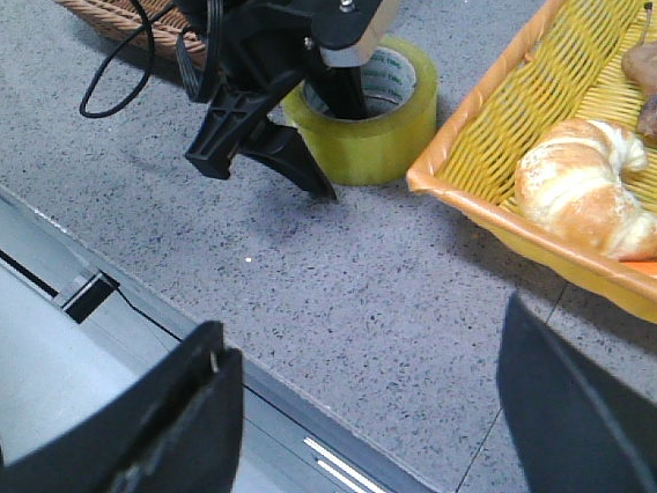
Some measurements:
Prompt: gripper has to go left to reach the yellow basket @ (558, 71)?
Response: no

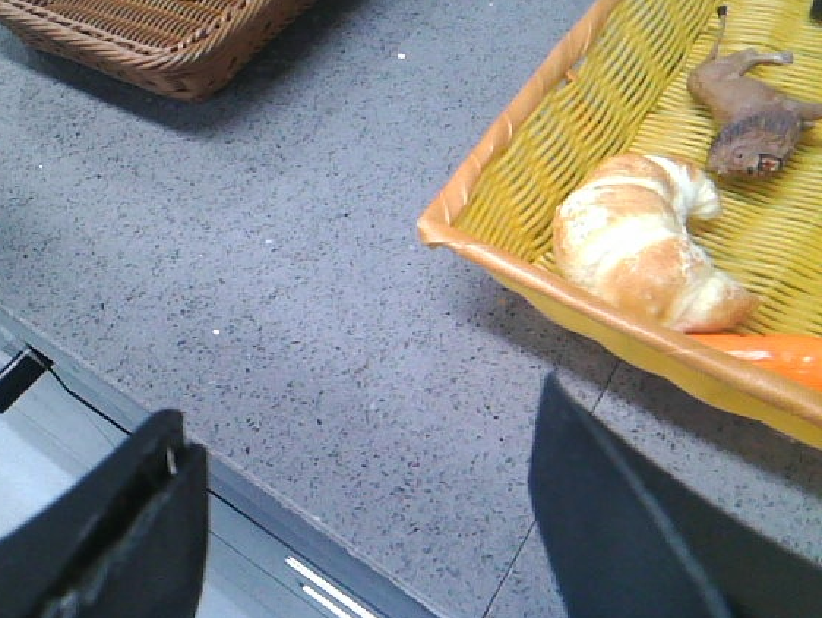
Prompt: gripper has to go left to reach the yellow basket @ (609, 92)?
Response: no

